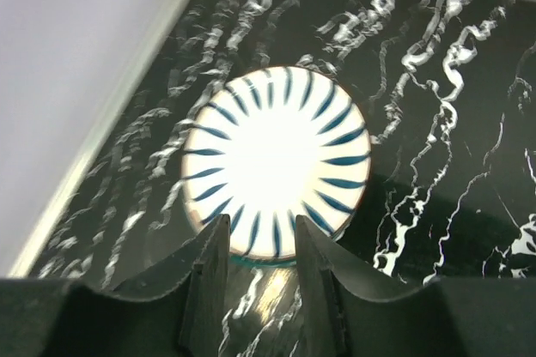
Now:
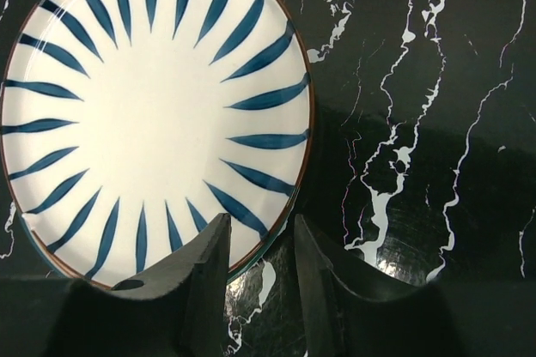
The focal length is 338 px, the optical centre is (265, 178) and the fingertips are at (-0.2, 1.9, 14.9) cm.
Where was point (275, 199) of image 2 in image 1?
[340, 216]
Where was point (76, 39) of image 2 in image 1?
[238, 108]
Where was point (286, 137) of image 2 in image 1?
[353, 183]
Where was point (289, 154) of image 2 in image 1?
[353, 192]
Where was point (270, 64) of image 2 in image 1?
[349, 141]
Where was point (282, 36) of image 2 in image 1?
[358, 128]
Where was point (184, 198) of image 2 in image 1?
[287, 210]
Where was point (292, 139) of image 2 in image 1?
[356, 184]
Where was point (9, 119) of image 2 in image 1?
[190, 146]
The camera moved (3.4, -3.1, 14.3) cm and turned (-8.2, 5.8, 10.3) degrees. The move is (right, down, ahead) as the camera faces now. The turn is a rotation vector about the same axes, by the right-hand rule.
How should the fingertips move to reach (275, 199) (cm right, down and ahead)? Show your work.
In image 1: (340, 216)
Lens distortion: small
With the camera's turn undone = (340, 216) rotated by (8.2, -5.8, -10.3) degrees = (306, 157)
Parallax in y = 157 − 199 = -42 px
Pixels from centre = 157 − 178 = -21 px
Depth = (focal length × move down − pixels from centre × move ahead) ÷ parallax = (338 × (-3.1) − (-21) × 14.3) ÷ (-42) = (-1047.8 − (-300.3)) ÷ (-42) = -747.5 ÷ (-42) = 17.8 cm
Right of the camera = (x − centre x) × depth ÷ focal length = (275 − 265) × 17.8 ÷ 338 = 0.5 cm
Down from the camera = (y − centre y) × depth ÷ focal length = (199 − 178) × 17.8 ÷ 338 = 1.1 cm
Offset = (right, down, depth) − fingertips = (0.5, 1.1, 17.8) − (-0.2, 1.9, 14.9) = (0.7, -0.8, 2.9) cm
Between the fingers? no
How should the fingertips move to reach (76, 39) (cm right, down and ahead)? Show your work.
In image 1: (238, 108)
Lens distortion: small
With the camera's turn undone = (238, 108) rotated by (8.2, -5.8, -10.3) degrees = (184, 64)
Parallax in x = 184 − 76 = 108 px
Pixels from centre = 184 − 265 = -81 px
Depth = (focal length × move right − pixels from centre × move ahead) ÷ parallax = (338 × 3.4 − (-81) × 14.3) ÷ 108 = (1149.2 − (-1158.3)) ÷ 108 = 2307.5 ÷ 108 = 21.4 cm
Right of the camera ≈ -12.2 cm
Down from the camera ≈ -9.0 cm
Offset = (right, down, depth) − fingertips = (-12.2, -9.0, 21.4) − (-0.2, 1.9, 14.9) = (-12.0, -10.9, 6.5) cm
Between the fingers? no
